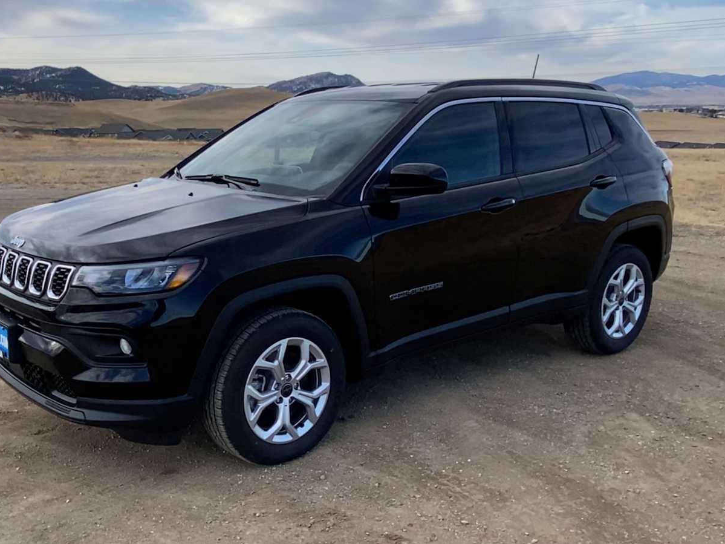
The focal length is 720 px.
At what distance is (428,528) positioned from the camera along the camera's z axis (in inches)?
123

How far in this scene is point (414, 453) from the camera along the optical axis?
3.82m

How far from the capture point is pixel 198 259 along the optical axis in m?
3.17

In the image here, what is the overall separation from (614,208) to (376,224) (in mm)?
2202

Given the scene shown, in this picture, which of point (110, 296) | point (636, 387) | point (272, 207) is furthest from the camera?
point (636, 387)

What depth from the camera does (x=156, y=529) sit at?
10.00ft

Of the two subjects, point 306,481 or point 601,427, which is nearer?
point 306,481

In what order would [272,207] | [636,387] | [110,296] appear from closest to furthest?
[110,296], [272,207], [636,387]

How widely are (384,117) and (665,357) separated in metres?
2.91

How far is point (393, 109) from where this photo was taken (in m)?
4.25

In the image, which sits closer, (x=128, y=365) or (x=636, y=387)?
(x=128, y=365)

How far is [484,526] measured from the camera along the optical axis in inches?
125

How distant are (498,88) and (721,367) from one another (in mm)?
2609

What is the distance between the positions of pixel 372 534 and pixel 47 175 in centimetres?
2177

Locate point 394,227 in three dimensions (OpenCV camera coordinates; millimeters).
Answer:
(171, -237, 3864)

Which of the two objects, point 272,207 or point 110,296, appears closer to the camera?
point 110,296

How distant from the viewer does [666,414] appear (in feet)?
14.5

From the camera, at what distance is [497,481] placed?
140 inches

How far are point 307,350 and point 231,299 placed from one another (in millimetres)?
531

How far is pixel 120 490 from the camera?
3.36m

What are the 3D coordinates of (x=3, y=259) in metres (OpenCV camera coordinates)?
(-1.81, -0.06, 3.52)

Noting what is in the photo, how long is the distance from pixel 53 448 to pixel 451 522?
211 cm

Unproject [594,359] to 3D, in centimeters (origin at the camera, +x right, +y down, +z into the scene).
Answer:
(171, 64, 539)
